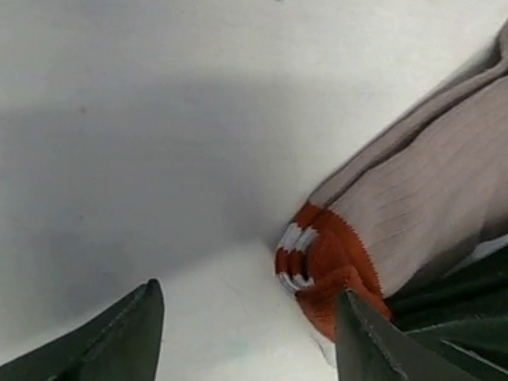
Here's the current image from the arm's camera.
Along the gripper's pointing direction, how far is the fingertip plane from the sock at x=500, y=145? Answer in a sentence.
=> The fingertips would draw even with the sock at x=500, y=145 after a forward move of 0.081m.
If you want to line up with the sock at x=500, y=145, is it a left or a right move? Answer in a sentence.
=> To reach the sock at x=500, y=145, the hand has to go right.
